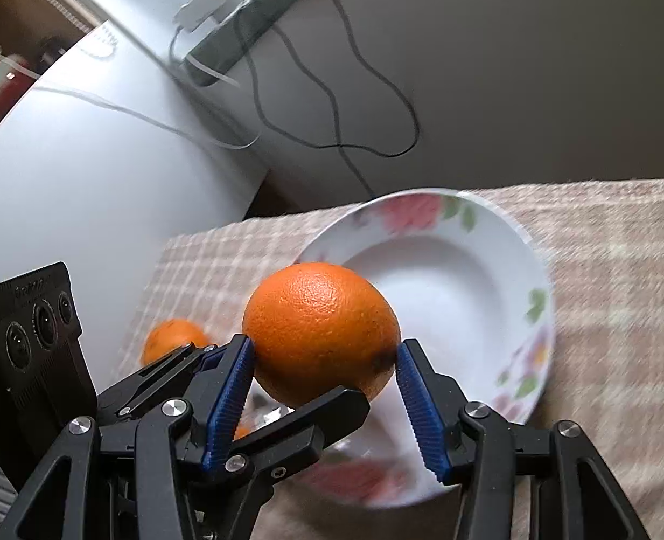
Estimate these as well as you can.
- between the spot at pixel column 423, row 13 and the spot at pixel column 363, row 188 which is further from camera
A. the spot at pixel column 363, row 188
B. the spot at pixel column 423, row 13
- A
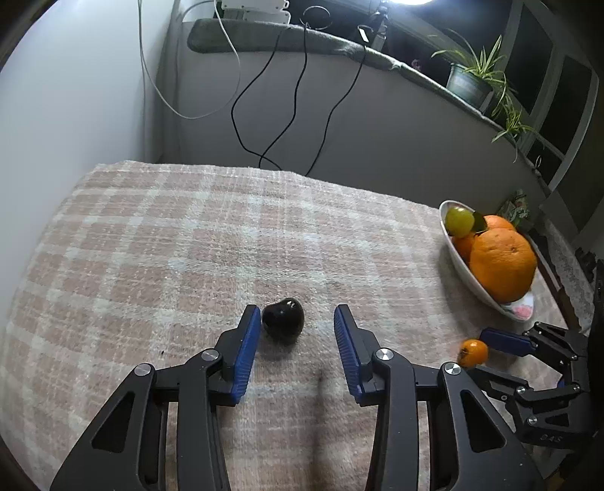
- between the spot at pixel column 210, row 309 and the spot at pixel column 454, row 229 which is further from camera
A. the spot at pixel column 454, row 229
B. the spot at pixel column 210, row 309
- A
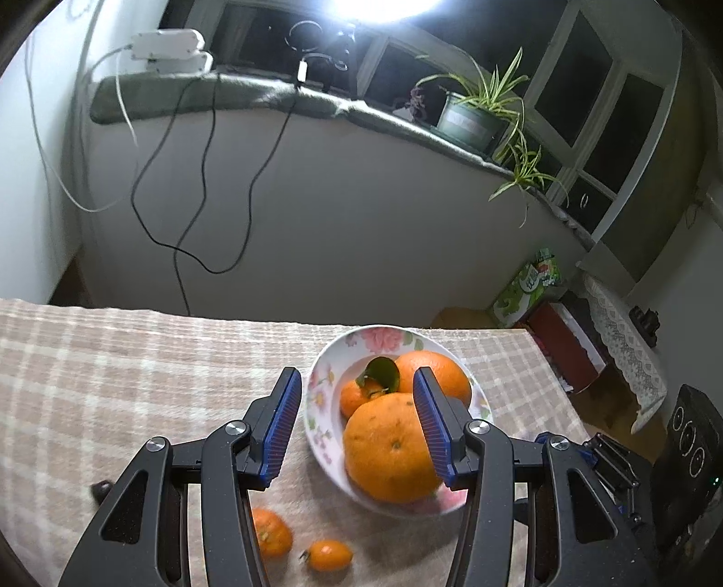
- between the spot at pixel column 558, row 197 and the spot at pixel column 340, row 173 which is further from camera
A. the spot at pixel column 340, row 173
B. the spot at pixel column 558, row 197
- B
